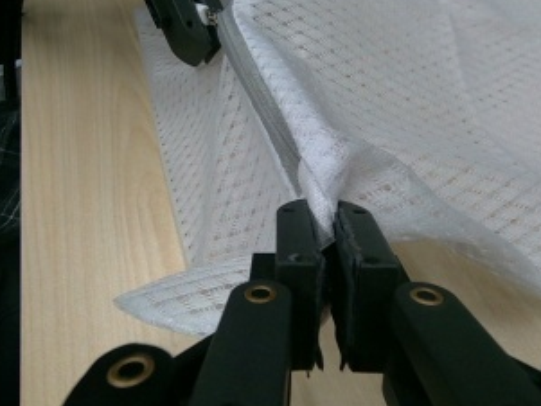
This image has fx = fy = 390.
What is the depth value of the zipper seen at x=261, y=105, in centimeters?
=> Around 13.5 cm
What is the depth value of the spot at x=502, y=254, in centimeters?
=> Around 13.3 cm
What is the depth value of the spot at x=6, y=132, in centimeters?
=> Around 32.3 cm
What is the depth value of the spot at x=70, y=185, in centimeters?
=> Around 21.4 cm
